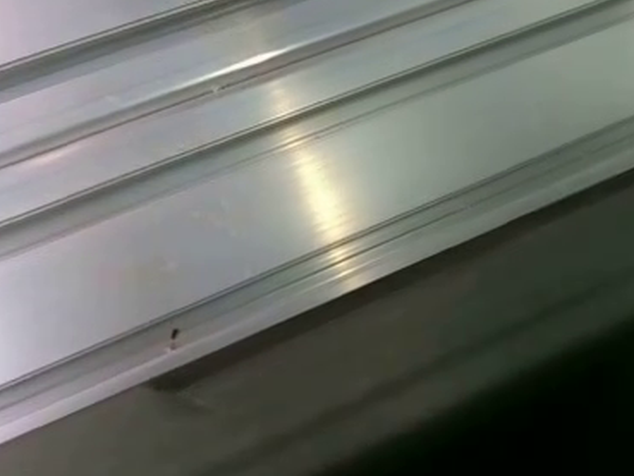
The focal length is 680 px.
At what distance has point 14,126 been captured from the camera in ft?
0.595

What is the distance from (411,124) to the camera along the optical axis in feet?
0.714

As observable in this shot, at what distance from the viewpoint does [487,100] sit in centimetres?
22.6

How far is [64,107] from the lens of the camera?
0.186 metres

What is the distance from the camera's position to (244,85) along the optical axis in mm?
202

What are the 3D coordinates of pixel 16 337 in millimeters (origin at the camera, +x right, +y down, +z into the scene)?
(-81, 27, 176)

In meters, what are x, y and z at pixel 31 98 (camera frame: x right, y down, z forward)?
(-0.078, -0.038, 0.184)

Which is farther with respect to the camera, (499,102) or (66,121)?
(499,102)

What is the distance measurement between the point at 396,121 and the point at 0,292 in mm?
126

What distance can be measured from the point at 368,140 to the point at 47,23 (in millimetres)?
98

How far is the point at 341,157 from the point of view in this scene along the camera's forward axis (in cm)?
21.0

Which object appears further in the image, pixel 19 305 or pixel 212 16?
pixel 212 16

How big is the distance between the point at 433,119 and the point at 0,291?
13.8 centimetres

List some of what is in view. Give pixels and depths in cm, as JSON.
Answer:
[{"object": "ribbed metal table", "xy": [138, 191], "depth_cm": 19.0}]

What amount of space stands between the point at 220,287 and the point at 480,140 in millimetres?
95

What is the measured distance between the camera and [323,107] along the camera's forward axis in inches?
8.29

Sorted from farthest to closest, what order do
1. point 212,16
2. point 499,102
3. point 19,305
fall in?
point 499,102
point 212,16
point 19,305

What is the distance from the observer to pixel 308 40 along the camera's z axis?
0.209 meters
